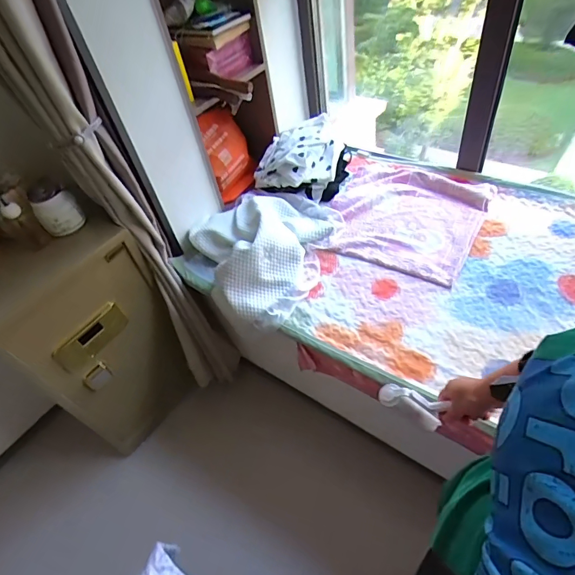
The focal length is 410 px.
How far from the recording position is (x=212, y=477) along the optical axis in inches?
63.79

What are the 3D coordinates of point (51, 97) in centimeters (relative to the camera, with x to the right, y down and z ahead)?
(-51.6, -41.6, 88.6)

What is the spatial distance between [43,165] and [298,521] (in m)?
1.518

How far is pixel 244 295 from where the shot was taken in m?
1.168

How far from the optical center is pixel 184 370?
148.4cm

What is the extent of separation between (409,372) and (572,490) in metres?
0.787

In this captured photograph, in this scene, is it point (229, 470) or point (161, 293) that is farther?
point (229, 470)

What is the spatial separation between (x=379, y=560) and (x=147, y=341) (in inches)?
47.43

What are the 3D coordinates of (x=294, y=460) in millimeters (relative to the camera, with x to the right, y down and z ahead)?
(30, 705, 1657)

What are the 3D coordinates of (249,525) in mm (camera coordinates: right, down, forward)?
(-148, 934, 1595)

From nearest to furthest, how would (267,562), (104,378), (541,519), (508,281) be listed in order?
(541,519)
(508,281)
(104,378)
(267,562)

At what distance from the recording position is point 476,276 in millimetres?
1145

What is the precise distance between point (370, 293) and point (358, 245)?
19.5 centimetres

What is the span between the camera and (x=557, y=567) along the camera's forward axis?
19.4 cm

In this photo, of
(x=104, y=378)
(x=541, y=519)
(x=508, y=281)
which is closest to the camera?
(x=541, y=519)

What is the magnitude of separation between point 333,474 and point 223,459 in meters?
0.449

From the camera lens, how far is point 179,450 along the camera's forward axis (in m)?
1.600

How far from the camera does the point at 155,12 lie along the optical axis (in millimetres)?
996

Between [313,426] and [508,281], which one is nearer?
[508,281]

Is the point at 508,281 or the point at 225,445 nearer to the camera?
the point at 508,281

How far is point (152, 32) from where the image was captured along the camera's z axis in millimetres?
1027

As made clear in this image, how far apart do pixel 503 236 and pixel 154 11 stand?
44.81 inches

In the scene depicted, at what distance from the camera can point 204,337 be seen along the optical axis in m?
1.454
